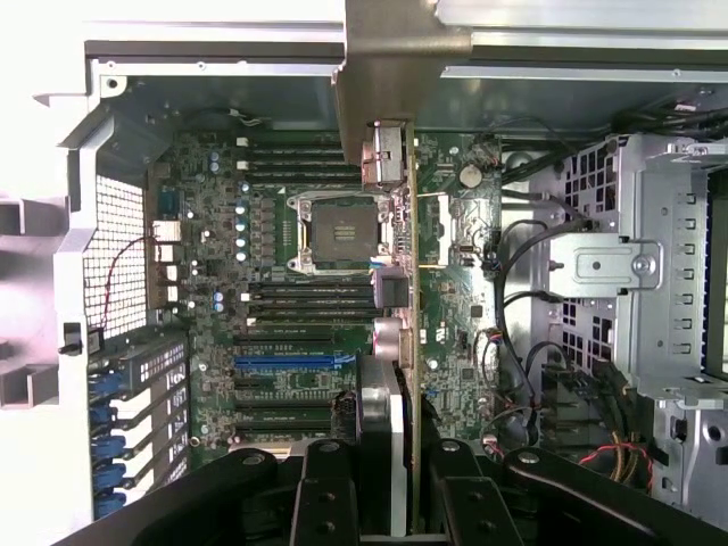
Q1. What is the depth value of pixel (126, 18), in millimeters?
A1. It's 243 mm away.

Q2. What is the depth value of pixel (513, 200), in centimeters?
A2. Roughly 41.7 cm from the viewpoint.

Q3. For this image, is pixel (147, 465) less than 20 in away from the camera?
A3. Yes.

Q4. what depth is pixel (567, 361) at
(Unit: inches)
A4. The camera is 16.0 in from pixel (567, 361).

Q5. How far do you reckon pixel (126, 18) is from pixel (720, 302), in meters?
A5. That's roughly 0.442 m.

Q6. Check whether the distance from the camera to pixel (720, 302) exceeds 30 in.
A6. No.

